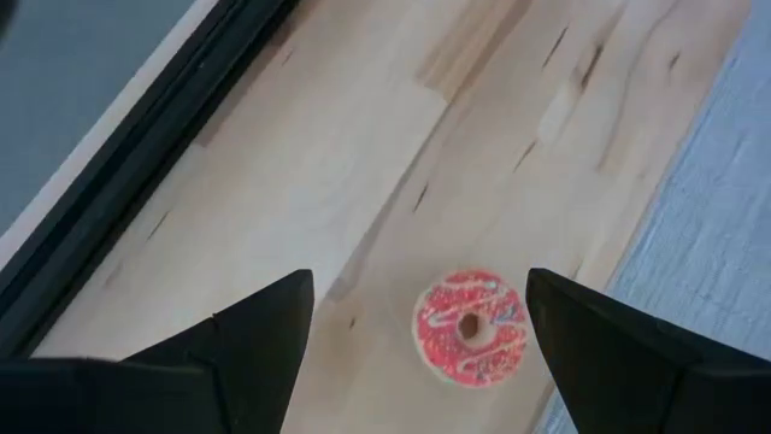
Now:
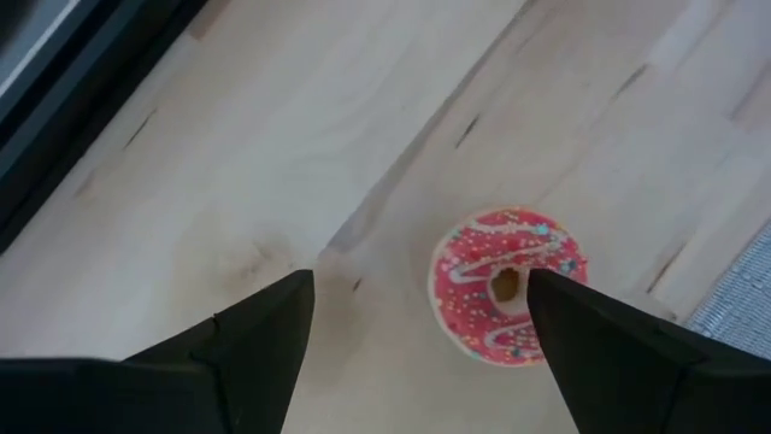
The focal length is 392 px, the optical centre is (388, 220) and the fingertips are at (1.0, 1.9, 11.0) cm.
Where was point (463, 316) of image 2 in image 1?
[440, 351]
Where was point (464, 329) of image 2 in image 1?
[441, 361]
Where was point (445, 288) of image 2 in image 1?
[425, 331]
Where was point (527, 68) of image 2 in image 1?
[456, 150]
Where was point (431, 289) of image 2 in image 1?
[415, 332]
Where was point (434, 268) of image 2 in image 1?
[416, 316]
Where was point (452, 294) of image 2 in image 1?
[431, 336]
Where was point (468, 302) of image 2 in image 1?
[443, 341]
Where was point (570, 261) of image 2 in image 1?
[512, 306]
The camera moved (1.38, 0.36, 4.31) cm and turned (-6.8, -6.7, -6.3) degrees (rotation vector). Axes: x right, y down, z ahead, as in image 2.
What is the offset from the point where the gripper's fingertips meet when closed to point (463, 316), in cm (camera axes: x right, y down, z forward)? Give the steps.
Match in image 1: (440, 351)
Lens distortion: small, but there's too little parallax to triangulate reliably
Depth ≈ 12.7 cm
Right of the camera = (x - centre x) * depth / focal length = (463 - 388) * 12.7 / 392 = 2.4 cm
Down from the camera = (y - centre y) * depth / focal length = (316 - 220) * 12.7 / 392 = 3.1 cm
Offset = (right, down, depth) - fingertips = (2.4, 3.1, 12.7) - (1.0, 1.9, 11.0) = (1.4, 1.2, 1.7) cm
Between the fingers? maybe
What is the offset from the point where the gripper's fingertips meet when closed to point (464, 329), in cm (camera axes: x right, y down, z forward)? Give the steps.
Match in image 1: (441, 361)
Lens distortion: small
Corrected for the turn = (441, 361) rotated by (6.8, 6.7, 6.3) degrees = (473, 320)
Parallax in x = 473 - 464 = 9 px, too small to triangulate
Depth ≈ 12.7 cm
Right of the camera = (x - centre x) * depth / focal length = (464 - 388) * 12.7 / 392 = 2.5 cm
Down from the camera = (y - centre y) * depth / focal length = (329 - 220) * 12.7 / 392 = 3.5 cm
Offset = (right, down, depth) - fingertips = (2.5, 3.5, 12.7) - (1.0, 1.9, 11.0) = (1.5, 1.6, 1.7) cm
Between the fingers? no
